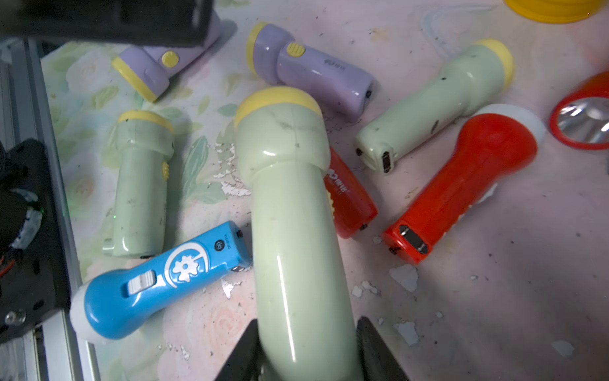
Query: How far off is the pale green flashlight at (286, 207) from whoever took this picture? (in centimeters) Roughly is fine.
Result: I'd say 9 centimeters.
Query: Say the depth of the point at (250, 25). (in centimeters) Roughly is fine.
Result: Roughly 28 centimeters from the viewpoint.
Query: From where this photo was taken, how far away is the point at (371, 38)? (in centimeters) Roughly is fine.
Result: About 25 centimeters.
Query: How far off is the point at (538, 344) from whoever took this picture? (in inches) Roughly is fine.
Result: Estimated at 6 inches.
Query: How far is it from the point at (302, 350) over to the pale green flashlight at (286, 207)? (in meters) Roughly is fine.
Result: It's about 0.05 meters.
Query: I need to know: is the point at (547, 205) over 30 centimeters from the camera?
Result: No.
